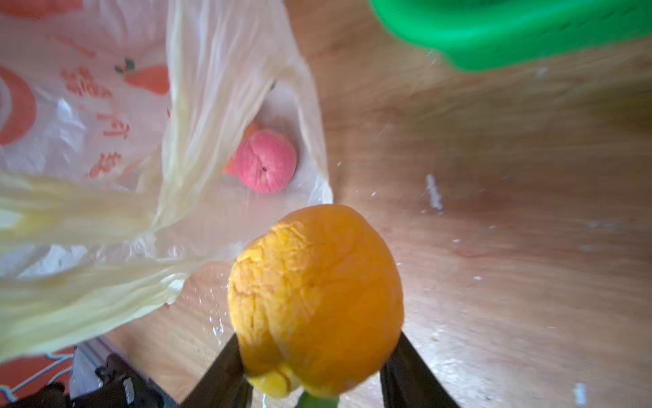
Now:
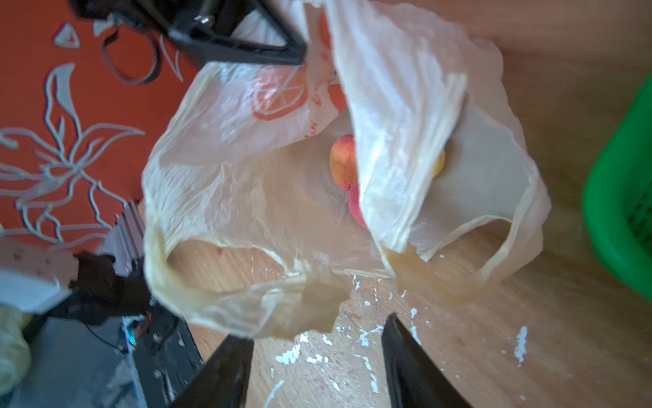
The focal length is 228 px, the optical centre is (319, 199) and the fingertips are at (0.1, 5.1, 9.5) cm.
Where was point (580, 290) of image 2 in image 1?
[455, 106]
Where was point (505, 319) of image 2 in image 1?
[411, 180]
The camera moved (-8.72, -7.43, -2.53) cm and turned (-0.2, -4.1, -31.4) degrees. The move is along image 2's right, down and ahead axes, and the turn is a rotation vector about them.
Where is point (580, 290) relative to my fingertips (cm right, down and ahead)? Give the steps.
Same point in image 1: (455, 106)
Lens distortion: small, but non-square pixels can throw off triangulation
Depth by eye ≈ 20.2 cm
Right of the camera ≈ 23.2 cm
Down from the camera ≈ 7.5 cm
From the fingertips = (right, down, depth) − fingertips = (23.2, 7.5, 20.2) − (0.1, 5.1, 9.5) = (23.1, 2.4, 10.7) cm
Between the fingers? no
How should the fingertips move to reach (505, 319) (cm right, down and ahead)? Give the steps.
Same point in image 1: (411, 180)
Lens distortion: small, but non-square pixels can throw off triangulation
Depth by eye ≈ 21.6 cm
Right of the camera ≈ 17.7 cm
Down from the camera ≈ 10.7 cm
From the fingertips = (right, down, depth) − fingertips = (17.7, 10.7, 21.6) − (0.1, 5.1, 9.5) = (17.6, 5.6, 12.1) cm
Between the fingers? no
